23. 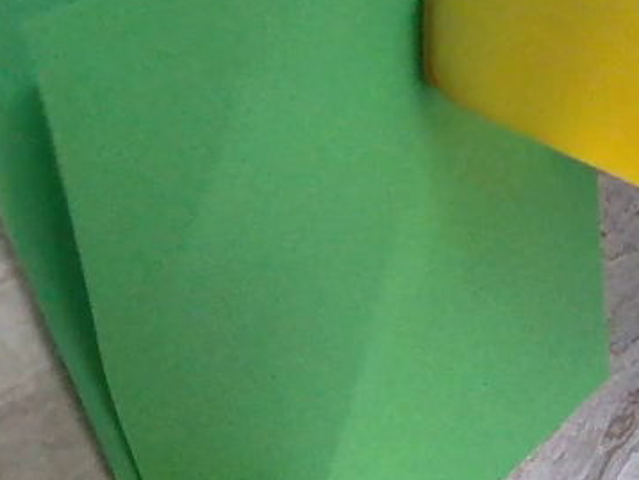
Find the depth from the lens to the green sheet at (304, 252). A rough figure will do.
The camera is 3 inches from the green sheet at (304, 252).
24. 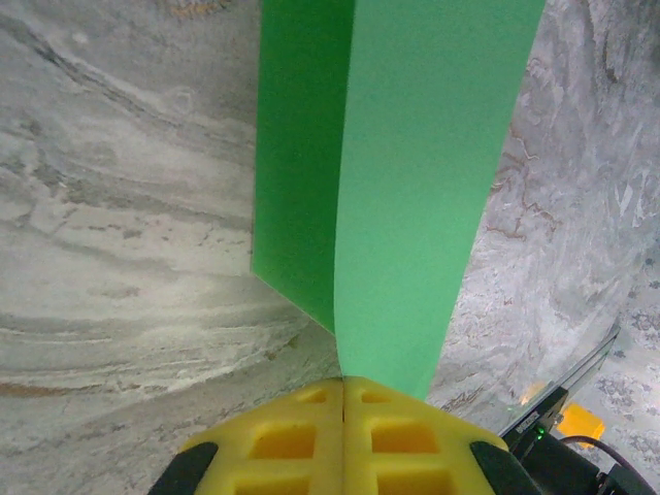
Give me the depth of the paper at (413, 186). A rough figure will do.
Looks like 4 inches.
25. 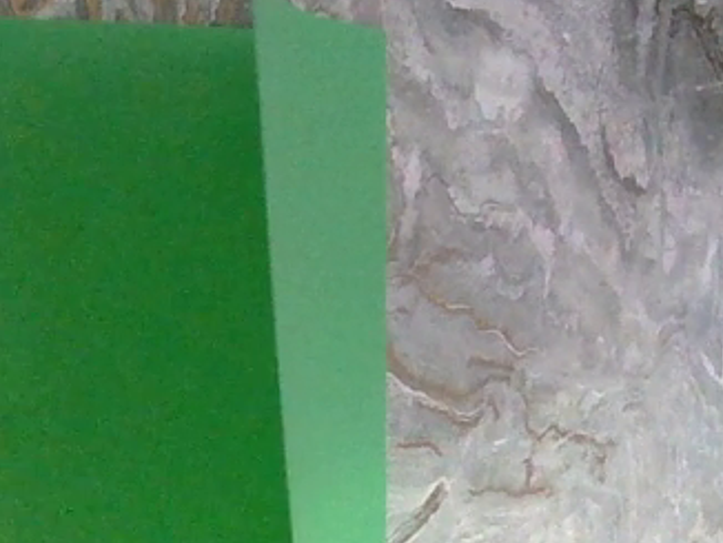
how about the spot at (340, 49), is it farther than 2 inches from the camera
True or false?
True.
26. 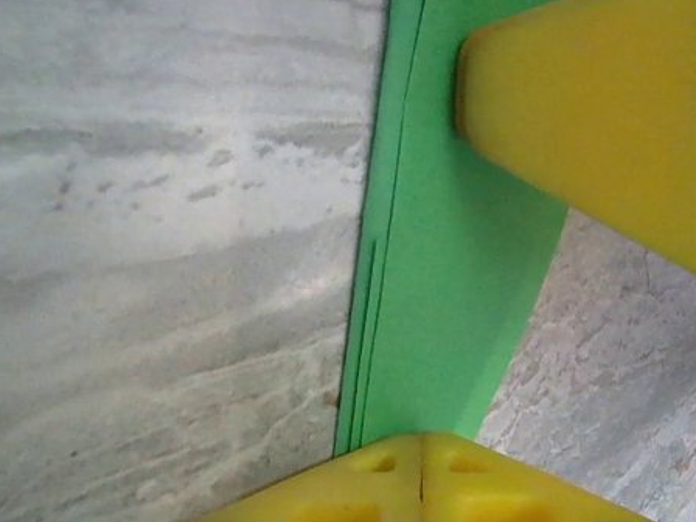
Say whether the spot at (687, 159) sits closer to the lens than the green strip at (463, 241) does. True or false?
True.
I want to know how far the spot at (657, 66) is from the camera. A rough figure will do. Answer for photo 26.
I'd say 2 inches.
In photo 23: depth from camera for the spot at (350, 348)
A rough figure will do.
Roughly 4 inches from the viewpoint.
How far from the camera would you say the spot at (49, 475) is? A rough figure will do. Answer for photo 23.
The spot at (49, 475) sits about 3 inches away.
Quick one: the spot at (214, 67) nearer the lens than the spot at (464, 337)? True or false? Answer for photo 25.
True.
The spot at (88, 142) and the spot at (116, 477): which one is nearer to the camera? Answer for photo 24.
The spot at (88, 142) is the nearer one.
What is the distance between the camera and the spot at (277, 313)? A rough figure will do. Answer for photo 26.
About 3 inches.
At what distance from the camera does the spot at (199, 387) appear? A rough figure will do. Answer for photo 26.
About 3 inches.
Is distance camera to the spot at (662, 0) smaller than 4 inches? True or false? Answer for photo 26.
True.
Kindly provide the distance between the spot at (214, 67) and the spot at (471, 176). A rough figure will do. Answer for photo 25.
Straight line: 3 inches.
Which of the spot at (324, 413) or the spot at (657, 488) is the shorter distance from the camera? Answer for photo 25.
It looks like the spot at (324, 413) is nearer.
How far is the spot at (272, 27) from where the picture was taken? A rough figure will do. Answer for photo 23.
Close to 3 inches.
